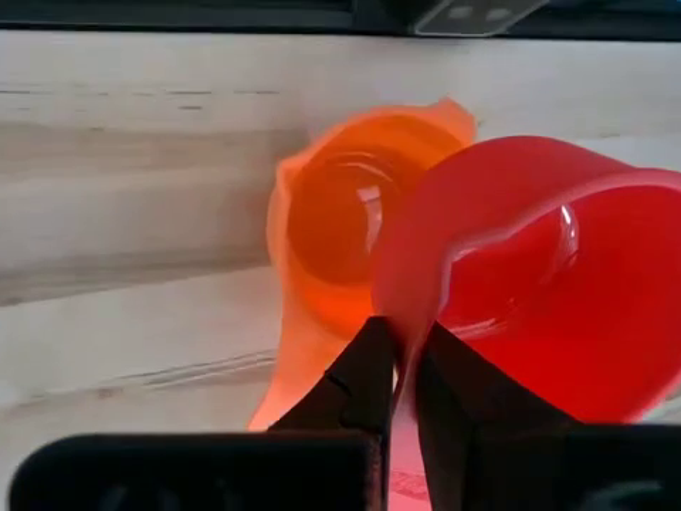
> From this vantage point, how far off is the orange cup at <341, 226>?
It's about 20.0cm away.
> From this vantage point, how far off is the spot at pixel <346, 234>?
It's about 20.2cm away.
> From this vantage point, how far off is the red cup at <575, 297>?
It's about 13.7cm away.
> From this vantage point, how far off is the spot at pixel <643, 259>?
It's about 12.4cm away.
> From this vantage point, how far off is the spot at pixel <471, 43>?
It's about 22.0cm away.
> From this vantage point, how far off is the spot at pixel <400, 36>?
It's about 20.7cm away.
